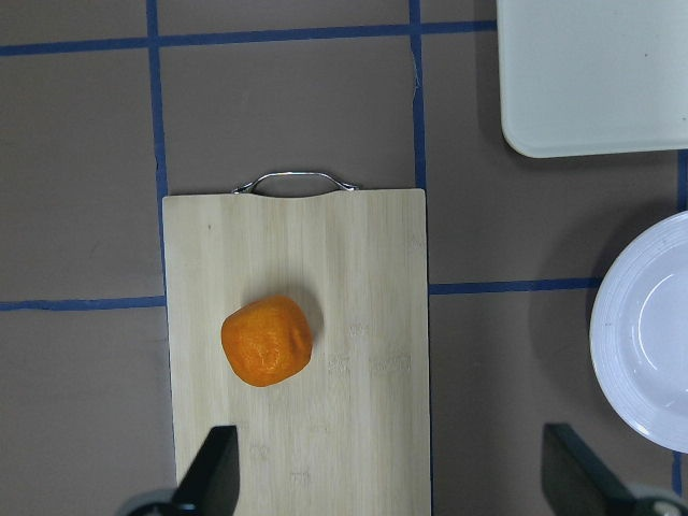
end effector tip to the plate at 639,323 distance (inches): 15
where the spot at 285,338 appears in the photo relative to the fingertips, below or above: above
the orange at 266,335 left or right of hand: left
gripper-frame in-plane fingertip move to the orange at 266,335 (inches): left by 3, down by 1
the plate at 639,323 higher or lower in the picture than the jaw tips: higher
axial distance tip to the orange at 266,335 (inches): 9
